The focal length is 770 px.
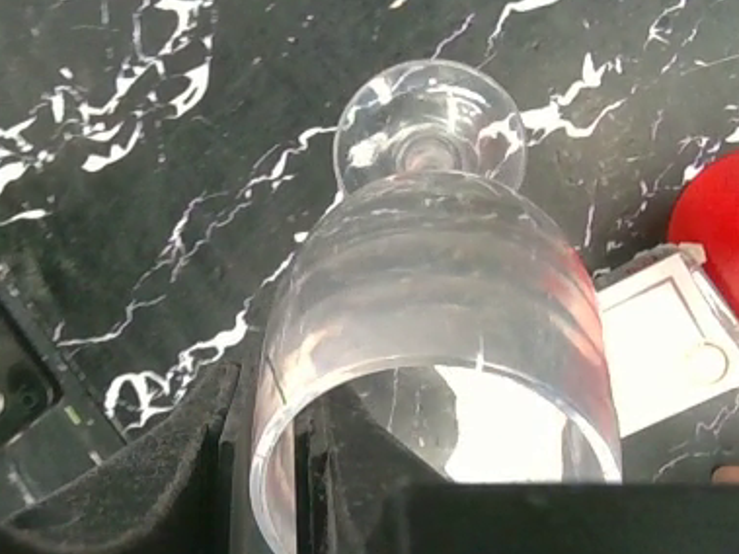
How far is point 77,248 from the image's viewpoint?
1.208 ft

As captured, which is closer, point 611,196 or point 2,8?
point 611,196

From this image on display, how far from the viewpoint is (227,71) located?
13.57 inches

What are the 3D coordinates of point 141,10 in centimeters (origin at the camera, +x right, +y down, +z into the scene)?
(-10.6, -12.3, 34.8)

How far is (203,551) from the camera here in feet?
0.264

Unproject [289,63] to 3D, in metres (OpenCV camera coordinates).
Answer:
(-0.036, -0.095, 0.339)

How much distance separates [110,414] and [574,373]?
1.013 feet

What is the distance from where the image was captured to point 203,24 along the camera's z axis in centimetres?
34.4

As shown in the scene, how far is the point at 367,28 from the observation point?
1.089ft

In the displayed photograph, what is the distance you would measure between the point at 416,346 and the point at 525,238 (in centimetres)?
3.8

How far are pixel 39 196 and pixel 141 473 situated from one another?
0.322 meters

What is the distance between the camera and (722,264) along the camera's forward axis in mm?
295

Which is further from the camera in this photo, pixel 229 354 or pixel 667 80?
pixel 229 354

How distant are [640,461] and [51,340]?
0.286 m

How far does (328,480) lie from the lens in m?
0.086

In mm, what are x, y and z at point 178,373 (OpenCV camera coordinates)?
(-93, 47, 367)

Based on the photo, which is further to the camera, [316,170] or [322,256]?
[316,170]

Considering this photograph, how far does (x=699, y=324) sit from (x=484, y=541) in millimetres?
281

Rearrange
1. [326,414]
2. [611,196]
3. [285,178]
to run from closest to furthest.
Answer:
1. [326,414]
2. [611,196]
3. [285,178]

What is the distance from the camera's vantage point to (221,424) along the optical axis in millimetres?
103

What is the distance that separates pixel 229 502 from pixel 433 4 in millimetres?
273

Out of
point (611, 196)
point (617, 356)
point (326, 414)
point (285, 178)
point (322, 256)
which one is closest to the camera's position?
point (326, 414)

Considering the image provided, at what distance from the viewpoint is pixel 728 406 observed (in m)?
0.327
